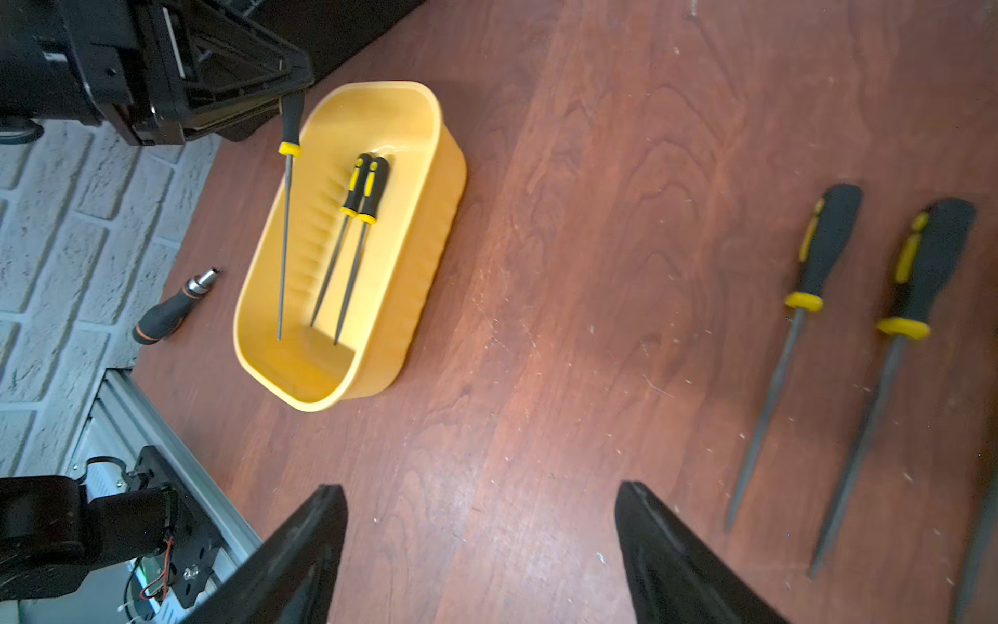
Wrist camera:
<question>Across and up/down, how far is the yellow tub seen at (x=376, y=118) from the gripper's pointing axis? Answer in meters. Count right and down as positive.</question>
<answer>[-0.103, -0.089]</answer>
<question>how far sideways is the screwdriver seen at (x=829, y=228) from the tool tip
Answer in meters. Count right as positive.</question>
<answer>0.174</answer>
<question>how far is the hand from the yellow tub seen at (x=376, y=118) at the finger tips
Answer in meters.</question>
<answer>0.334</answer>
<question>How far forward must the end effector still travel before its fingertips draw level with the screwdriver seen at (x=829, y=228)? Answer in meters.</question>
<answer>0.113</answer>
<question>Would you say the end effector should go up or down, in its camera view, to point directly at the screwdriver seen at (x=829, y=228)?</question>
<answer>up</answer>
